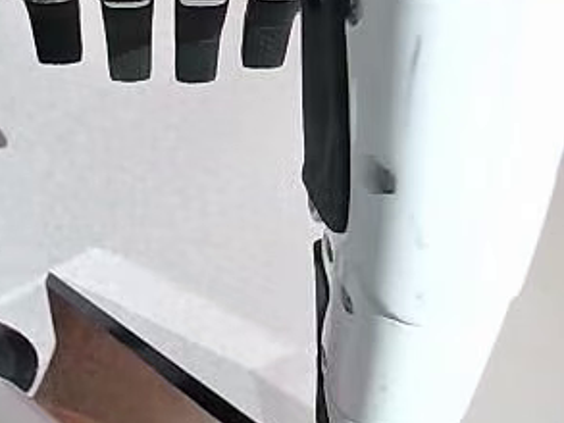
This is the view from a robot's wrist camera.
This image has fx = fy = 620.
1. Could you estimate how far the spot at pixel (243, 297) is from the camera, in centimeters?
71.1 centimeters or so.
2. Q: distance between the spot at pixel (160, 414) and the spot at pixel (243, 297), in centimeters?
Roughly 15.1 centimeters in a straight line.
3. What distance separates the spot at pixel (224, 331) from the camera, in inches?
Depth: 27.2 inches.
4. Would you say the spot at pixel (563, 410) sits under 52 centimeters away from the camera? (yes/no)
No
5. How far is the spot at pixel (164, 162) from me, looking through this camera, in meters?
0.637 meters or so.
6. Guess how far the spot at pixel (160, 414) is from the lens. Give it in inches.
It's roughly 24.8 inches from the lens.
